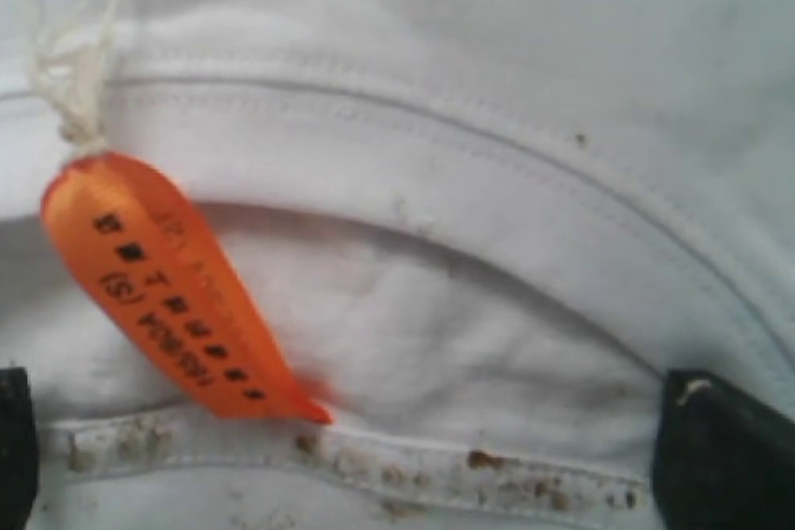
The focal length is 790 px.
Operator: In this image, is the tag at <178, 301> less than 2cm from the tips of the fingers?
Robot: No
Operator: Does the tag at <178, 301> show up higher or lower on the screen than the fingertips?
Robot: Higher
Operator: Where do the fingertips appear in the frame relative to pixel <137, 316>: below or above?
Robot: Below
